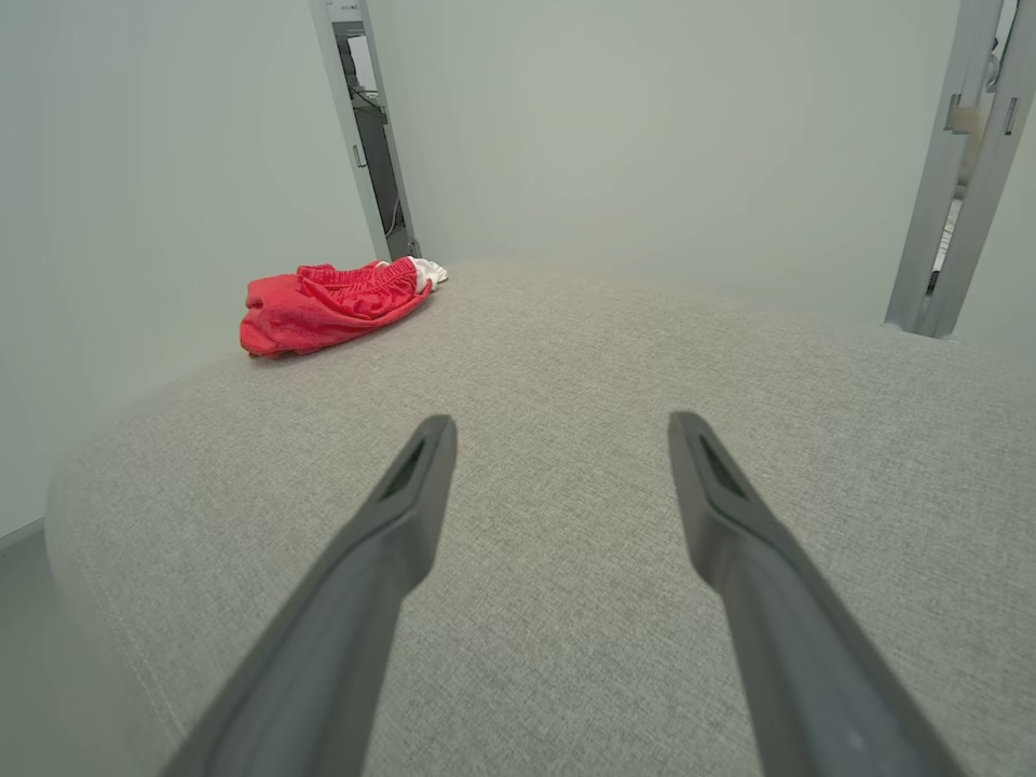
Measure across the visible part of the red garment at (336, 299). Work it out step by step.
Physical span ≈ 15.8 cm
Edges: (240, 329), (415, 275)
Span in pixels = √((415 - 240)² + (329 - 275)²) = 183 px
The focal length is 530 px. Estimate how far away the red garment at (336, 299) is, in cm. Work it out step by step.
Distance from the camera = focal length · physical span / span in pixels = 530 · 15.8 / 183 = 45.8 cm
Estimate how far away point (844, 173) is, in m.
0.64
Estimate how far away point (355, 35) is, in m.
1.06
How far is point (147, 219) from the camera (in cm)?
75.2
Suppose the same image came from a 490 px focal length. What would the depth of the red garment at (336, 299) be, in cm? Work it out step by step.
Distance from the camera = focal length · physical span / span in pixels = 490 · 15.8 / 183 = 42.3 cm
